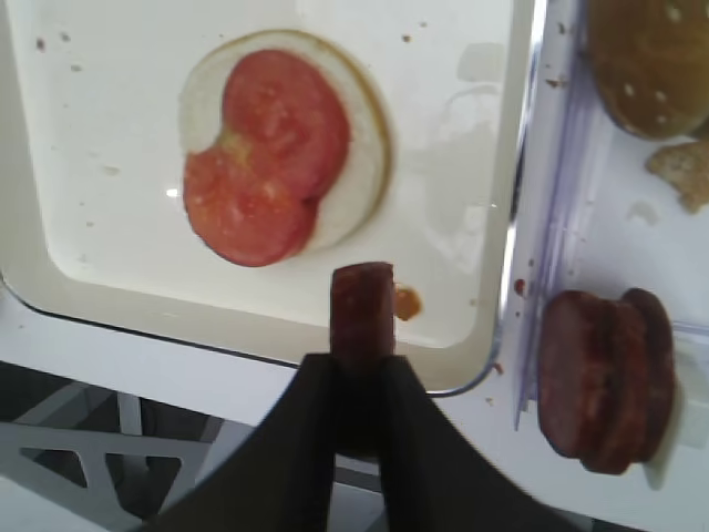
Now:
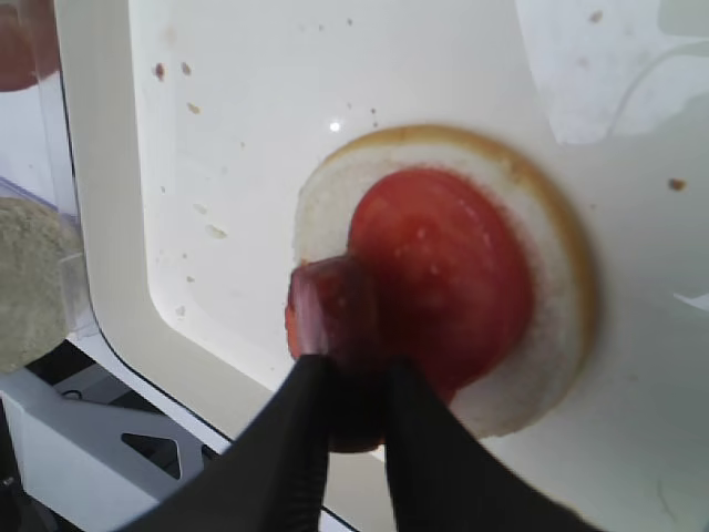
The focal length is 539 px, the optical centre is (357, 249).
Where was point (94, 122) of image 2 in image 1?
out of view
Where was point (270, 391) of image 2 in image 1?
[177, 299]
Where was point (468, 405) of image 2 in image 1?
[326, 217]
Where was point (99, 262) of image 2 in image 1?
[0, 221]
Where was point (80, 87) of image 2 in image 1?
out of view
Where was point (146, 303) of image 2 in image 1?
[47, 261]
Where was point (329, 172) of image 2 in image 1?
[199, 75]
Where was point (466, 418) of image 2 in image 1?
[327, 229]
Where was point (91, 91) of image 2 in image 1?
out of view
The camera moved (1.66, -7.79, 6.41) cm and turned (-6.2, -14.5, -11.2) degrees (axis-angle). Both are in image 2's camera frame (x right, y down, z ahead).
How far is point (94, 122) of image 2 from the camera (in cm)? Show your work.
In image 1: out of view, so can't triangulate
Depth by eye ≈ 21.3 cm
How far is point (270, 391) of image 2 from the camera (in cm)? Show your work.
In image 1: (177, 299)
Lens distortion: small
Corrected for the turn = (177, 299) rotated by (6.2, 14.5, 11.2) degrees = (319, 218)
Shift in y = 218 - 391 = -173 px
Pixels from centre = 218 - 249 = -31 px
Depth = (focal length × move down - pixels from centre × move ahead) / shift = (539 × (-7.79) - (-31) × 6.41) / (-173) = (-4198.81 - (-198.71)) / (-173) = -4000.1 / (-173) = 23.1 cm
